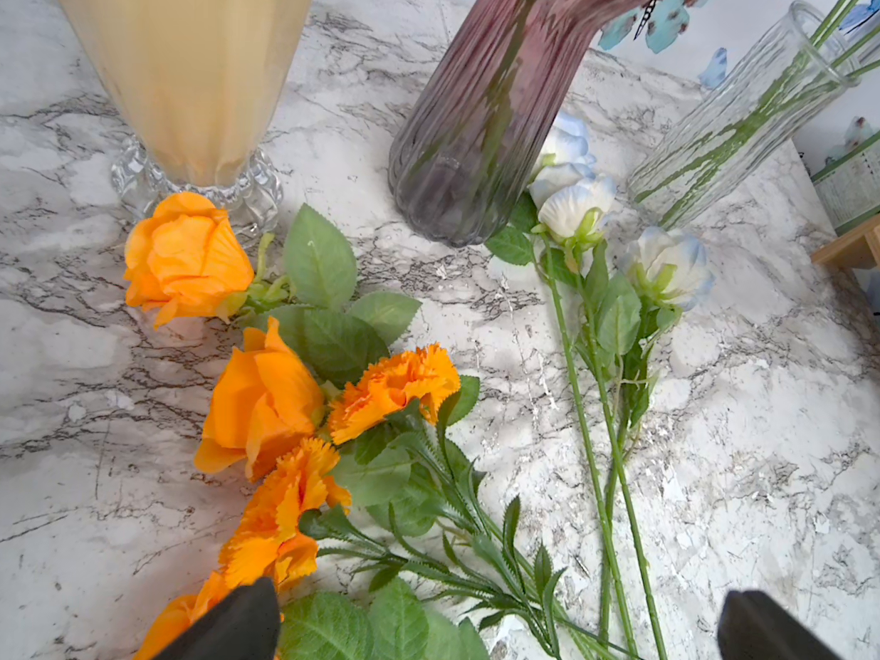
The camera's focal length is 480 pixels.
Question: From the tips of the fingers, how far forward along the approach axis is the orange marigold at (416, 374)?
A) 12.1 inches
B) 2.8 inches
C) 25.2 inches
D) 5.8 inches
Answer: D)

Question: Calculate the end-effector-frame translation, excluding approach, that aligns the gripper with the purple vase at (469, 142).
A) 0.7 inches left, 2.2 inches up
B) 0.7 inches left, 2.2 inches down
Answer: A)

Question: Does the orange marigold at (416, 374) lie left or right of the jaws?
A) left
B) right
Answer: A)

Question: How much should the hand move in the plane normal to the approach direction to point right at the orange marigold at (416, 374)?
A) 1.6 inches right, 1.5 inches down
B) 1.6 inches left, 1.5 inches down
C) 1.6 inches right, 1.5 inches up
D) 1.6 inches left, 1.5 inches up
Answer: B)

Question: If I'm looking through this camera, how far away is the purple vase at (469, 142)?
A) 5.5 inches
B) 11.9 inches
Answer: B)

